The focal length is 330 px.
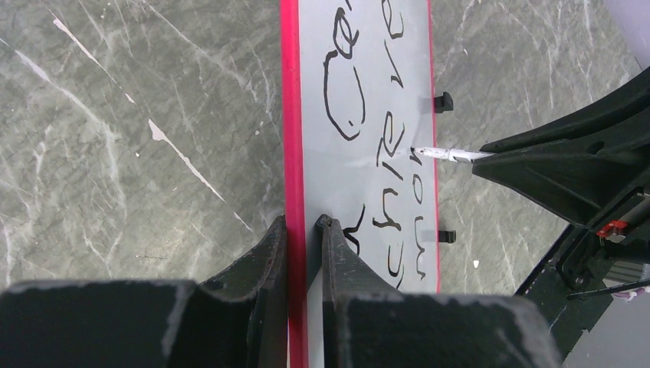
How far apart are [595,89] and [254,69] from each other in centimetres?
49.1

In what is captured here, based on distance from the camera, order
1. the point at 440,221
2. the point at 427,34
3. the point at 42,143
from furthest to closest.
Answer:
the point at 440,221, the point at 427,34, the point at 42,143

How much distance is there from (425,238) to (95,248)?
30.0cm

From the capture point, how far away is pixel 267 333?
7.6 centimetres

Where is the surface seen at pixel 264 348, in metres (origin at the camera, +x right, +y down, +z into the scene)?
(-0.013, 0.036, 0.073)

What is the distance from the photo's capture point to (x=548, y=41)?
17.83 inches

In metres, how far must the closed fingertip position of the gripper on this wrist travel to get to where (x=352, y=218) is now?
0.031

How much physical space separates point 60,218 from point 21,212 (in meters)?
0.028

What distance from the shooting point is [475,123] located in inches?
16.24

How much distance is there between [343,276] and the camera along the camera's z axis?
3.28 inches

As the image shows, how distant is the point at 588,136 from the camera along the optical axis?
18.7cm

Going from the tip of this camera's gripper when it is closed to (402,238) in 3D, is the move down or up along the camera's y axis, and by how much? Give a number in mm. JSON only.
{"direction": "down", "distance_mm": 22}

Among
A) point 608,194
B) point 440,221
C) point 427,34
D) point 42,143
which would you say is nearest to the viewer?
point 608,194

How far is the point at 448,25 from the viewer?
1.324ft

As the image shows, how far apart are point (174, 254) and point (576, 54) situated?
0.583 metres

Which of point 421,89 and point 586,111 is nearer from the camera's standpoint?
point 586,111

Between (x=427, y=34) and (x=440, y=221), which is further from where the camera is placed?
(x=440, y=221)

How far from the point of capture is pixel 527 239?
43.4 centimetres

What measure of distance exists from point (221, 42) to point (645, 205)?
34.7 cm

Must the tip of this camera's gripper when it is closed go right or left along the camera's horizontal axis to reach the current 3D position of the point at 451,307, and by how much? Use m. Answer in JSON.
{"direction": "right", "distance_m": 0.019}

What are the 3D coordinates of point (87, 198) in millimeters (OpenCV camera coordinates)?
(-207, 11, 287)

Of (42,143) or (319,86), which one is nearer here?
(319,86)

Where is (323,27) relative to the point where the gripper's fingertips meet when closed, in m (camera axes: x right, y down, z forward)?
(0.006, -0.090, 0.002)

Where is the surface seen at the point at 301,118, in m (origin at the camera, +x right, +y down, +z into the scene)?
(-0.009, -0.027, 0.132)

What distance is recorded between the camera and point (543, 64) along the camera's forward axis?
1.474 ft

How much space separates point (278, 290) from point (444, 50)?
0.399 metres

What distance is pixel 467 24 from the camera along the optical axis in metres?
0.413
